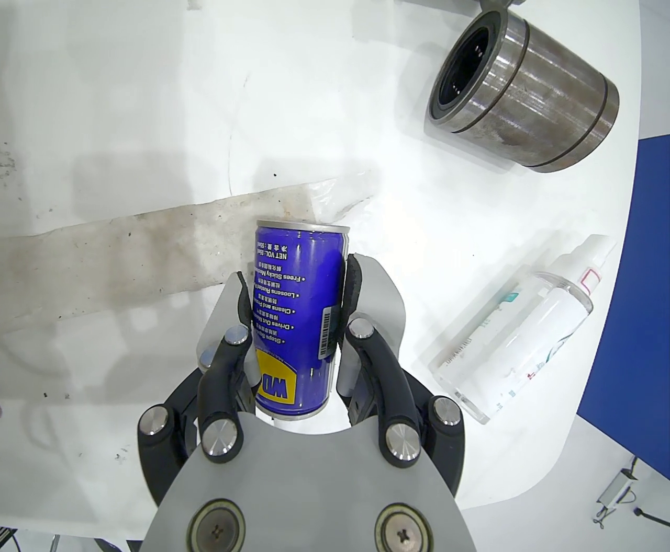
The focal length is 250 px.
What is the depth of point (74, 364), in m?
0.15
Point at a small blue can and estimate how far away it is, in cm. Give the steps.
Position in the image: (298, 319)
Endpoints: (290, 418), (302, 224)
Apparent size = sqrt((302 - 290)**2 + (418 - 224)**2) = 194 px
Actual size ~ 8.3 cm
Distance from the camera = focal length * actual size / apparent size = 250 * 8.3 / 194 = 10.7 cm
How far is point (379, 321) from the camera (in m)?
0.09
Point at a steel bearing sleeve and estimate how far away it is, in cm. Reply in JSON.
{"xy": [524, 100], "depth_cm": 9.6}
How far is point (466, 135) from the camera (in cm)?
11.9
